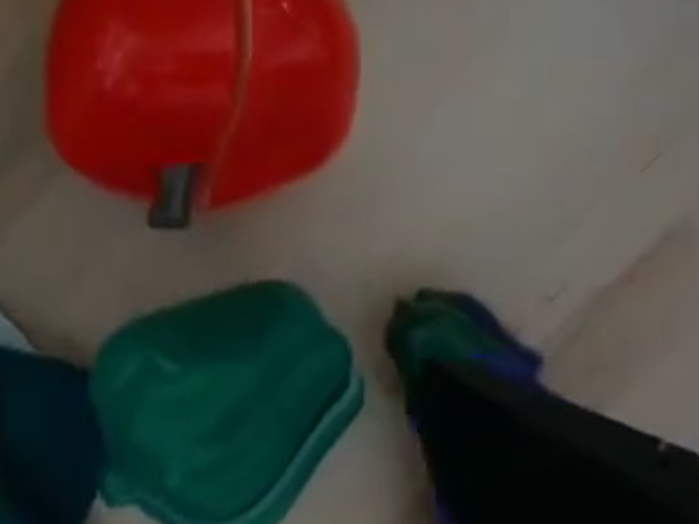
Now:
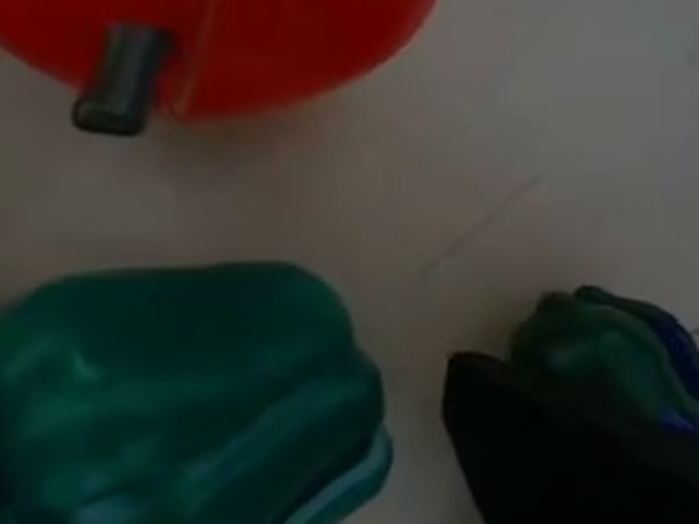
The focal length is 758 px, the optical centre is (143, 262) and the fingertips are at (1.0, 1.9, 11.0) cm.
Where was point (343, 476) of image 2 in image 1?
[334, 406]
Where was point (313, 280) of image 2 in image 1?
[295, 288]
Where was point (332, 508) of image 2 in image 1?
[330, 430]
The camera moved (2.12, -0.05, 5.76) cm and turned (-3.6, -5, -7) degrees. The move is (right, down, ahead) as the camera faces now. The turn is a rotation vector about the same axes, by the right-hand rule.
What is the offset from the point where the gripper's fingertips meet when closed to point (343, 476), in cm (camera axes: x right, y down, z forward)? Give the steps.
In image 1: (334, 406)
Lens distortion: small
With the camera's turn undone = (334, 406) rotated by (3.6, 5, 7) degrees = (387, 387)
Parallax in y = 387 - 476 = -89 px
Pixels from centre = 387 - 262 = 125 px
Depth = (focal length * move down - pixels from centre * move ahead) / parallax = (758 * (-0.05) - 125 * 5.76) / (-89) = (-37.9 - 720) / (-89) = -757.9 / (-89) = 8.5 cm
Right of the camera = (x - centre x) * depth / focal length = (343 - 143) * 8.5 / 758 = 2.2 cm
Down from the camera = (y - centre y) * depth / focal length = (476 - 262) * 8.5 / 758 = 2.4 cm
Offset = (right, down, depth) - fingertips = (2.2, 2.4, 8.5) - (1.0, 1.9, 11.0) = (1.2, 0.5, -2.5) cm
If I closed now, would that point be between the fingertips? yes
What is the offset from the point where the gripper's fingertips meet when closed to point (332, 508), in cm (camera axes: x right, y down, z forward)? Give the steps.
In image 1: (330, 430)
Lens distortion: small
With the camera's turn undone = (330, 430) rotated by (3.6, 5, 7) degrees = (379, 410)
Parallax in y = 410 - 508 = -98 px
Pixels from centre = 410 - 262 = 148 px
Depth = (focal length * move down - pixels from centre * move ahead) / parallax = (758 * (-0.05) - 148 * 5.76) / (-98) = (-37.9 - 852.48) / (-98) = -890.38 / (-98) = 9.1 cm
Right of the camera = (x - centre x) * depth / focal length = (332 - 143) * 9.1 / 758 = 2.3 cm
Down from the camera = (y - centre y) * depth / focal length = (508 - 262) * 9.1 / 758 = 3.0 cm
Offset = (right, down, depth) - fingertips = (2.3, 3.0, 9.1) - (1.0, 1.9, 11.0) = (1.3, 1.1, -1.9) cm
If I closed now, would that point be between the fingertips? yes
